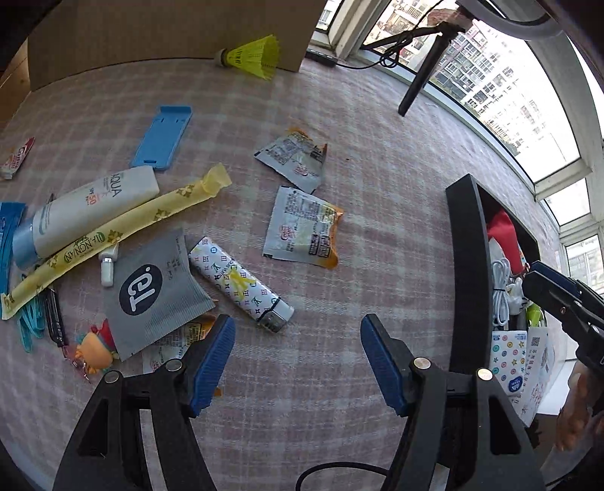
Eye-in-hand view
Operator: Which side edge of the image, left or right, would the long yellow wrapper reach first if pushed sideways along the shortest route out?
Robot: left
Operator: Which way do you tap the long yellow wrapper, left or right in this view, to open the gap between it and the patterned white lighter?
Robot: left
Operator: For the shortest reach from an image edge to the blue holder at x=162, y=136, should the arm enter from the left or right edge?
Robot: left
